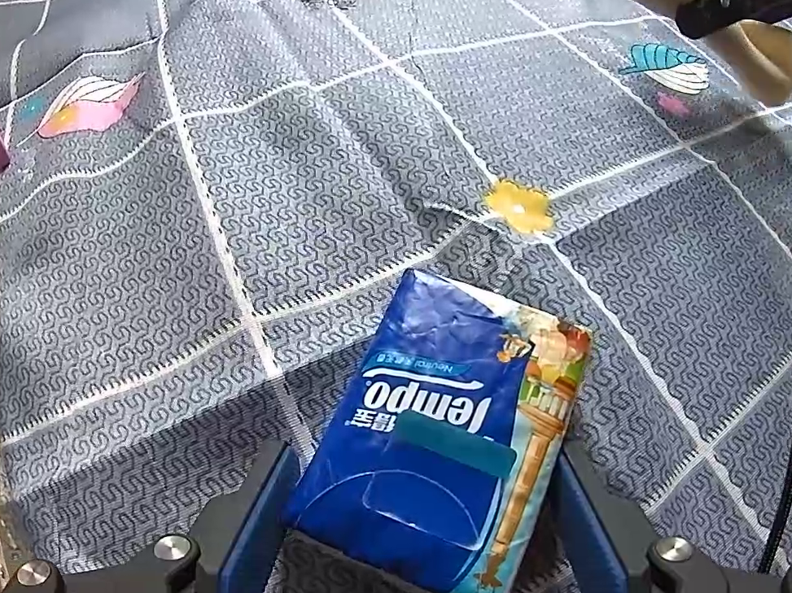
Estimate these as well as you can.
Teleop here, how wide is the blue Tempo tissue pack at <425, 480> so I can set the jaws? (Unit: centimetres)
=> 4.8 centimetres
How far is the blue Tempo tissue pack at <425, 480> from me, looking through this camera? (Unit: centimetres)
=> 9.8 centimetres
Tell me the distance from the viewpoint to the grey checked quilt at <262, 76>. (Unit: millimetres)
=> 208 millimetres
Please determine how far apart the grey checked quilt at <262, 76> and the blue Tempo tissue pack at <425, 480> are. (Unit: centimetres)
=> 19.8 centimetres
